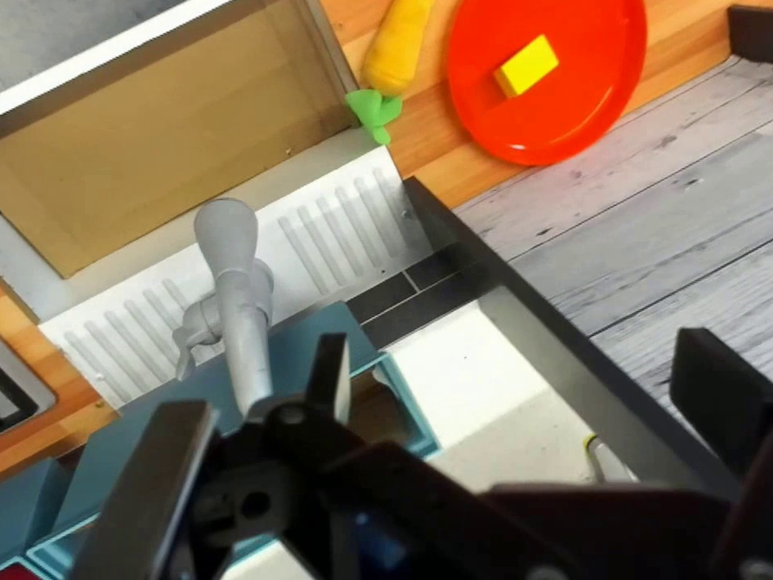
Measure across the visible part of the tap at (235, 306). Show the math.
Actual size ≈ 6.4 cm
Opposite edges: (190, 306), (271, 307)
Size in pixels = √((271 − 190)² + (307 − 306)²) = 81 px
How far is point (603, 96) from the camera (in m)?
0.532
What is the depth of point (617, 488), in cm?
9.7
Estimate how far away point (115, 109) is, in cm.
51.4
